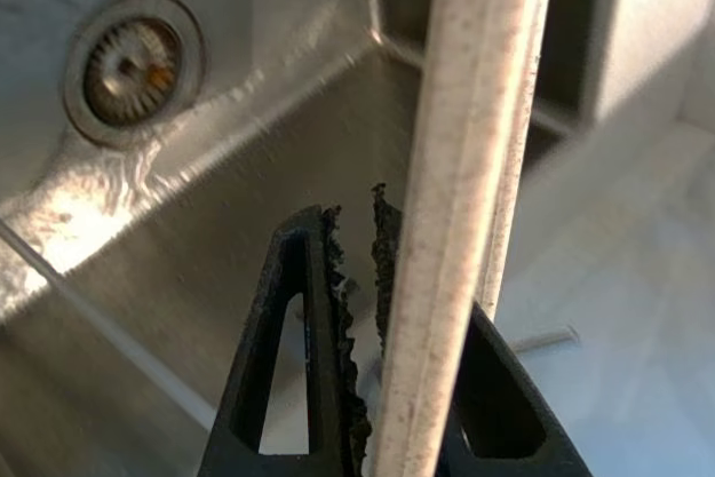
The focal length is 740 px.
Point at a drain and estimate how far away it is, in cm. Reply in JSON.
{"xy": [134, 63], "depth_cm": 51.8}
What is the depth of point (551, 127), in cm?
58.6
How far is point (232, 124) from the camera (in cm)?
60.7
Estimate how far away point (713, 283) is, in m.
0.593
